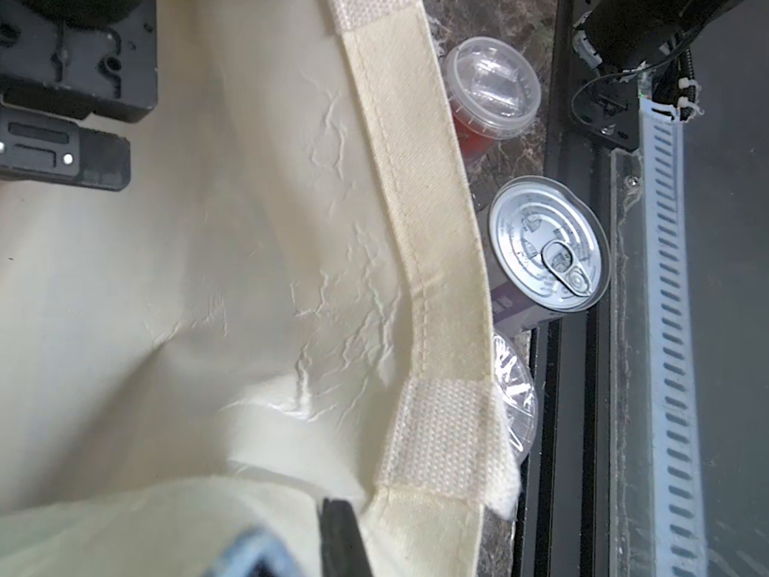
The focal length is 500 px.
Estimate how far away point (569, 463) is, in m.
0.313
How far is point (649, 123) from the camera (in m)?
0.451
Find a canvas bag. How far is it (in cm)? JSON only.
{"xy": [169, 357], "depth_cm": 25.1}
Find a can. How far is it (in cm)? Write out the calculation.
Position in the image: (543, 236)
Edges: (535, 176), (555, 317)
Span in the image = √((555 - 535)² + (317 - 176)²) = 142 px
Physical span ≈ 7.6 cm
Distance from the camera = focal length · physical span / span in the image = 500 · 7.6 / 142 = 26.8 cm
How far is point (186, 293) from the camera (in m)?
0.272
